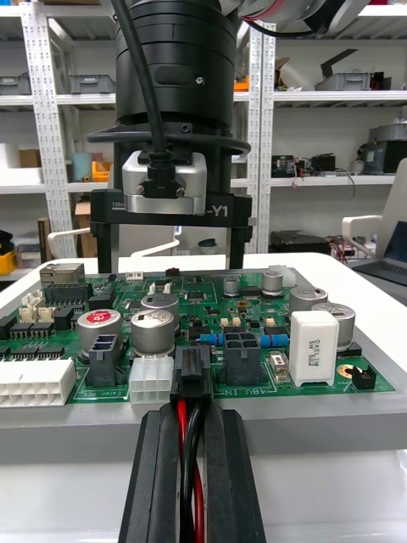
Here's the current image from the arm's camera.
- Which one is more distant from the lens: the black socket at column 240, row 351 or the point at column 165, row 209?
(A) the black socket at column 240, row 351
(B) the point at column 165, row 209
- (B)
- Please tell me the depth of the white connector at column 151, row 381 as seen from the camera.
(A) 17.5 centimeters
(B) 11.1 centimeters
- (B)
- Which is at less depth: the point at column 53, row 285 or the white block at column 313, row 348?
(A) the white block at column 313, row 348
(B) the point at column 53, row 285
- (A)
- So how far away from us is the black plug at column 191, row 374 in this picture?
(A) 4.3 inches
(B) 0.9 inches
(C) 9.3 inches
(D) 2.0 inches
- (A)
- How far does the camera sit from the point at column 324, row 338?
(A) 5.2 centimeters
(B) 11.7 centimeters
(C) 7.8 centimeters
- (B)
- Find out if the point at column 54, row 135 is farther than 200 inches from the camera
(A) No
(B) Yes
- (A)
